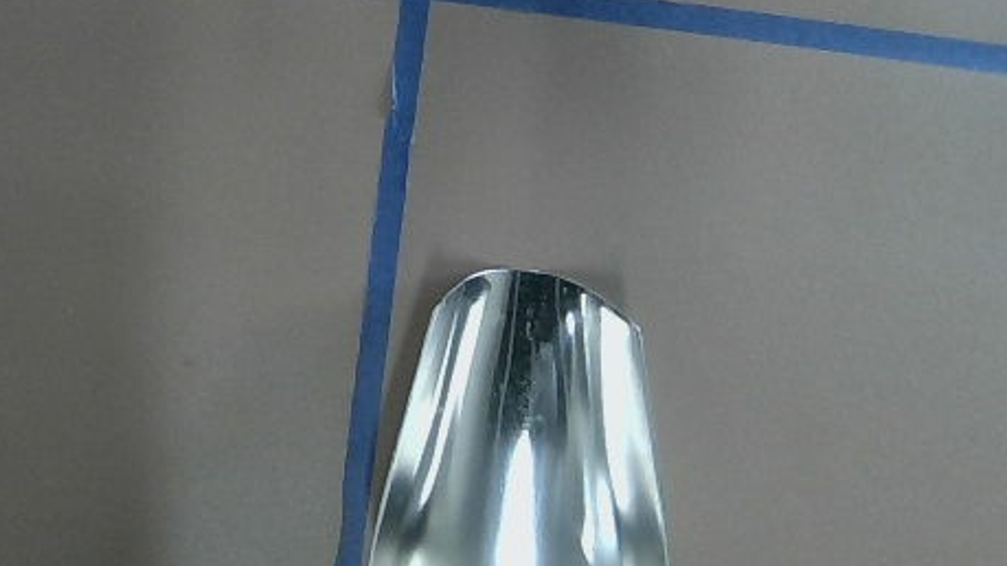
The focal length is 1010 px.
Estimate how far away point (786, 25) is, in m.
0.36
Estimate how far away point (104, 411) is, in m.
0.35
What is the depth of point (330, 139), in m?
0.35
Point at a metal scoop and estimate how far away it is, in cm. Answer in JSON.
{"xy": [516, 562], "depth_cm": 34.0}
